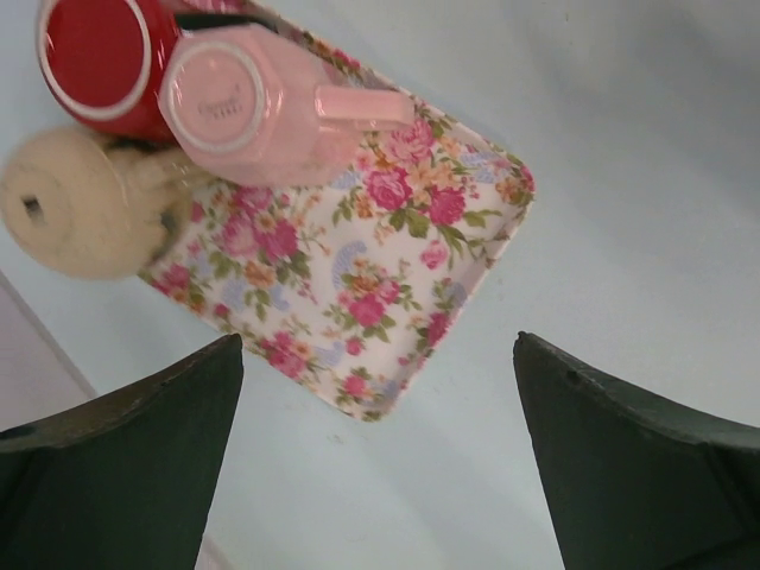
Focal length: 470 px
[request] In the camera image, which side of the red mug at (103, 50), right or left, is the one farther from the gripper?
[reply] left
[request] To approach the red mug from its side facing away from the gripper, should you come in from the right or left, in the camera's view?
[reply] left
